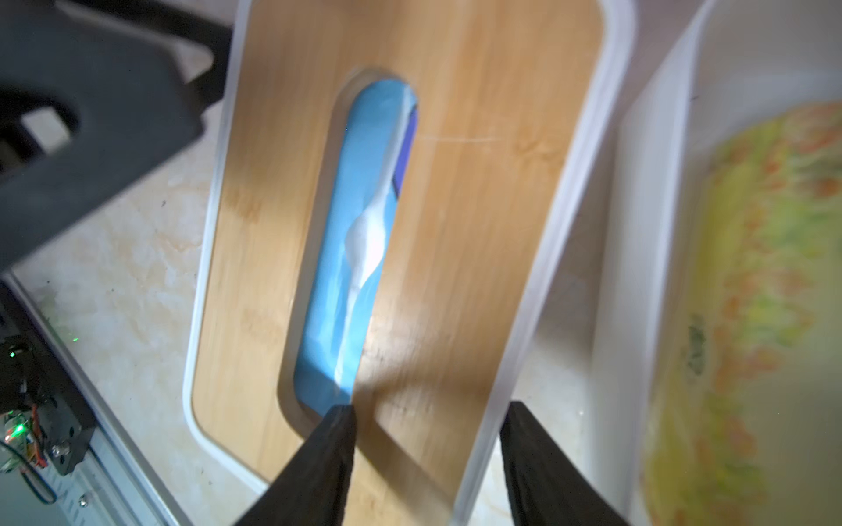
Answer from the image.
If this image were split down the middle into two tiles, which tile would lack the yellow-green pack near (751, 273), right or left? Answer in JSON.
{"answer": "left"}
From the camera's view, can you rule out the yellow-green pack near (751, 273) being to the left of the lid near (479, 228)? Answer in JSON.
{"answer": "yes"}
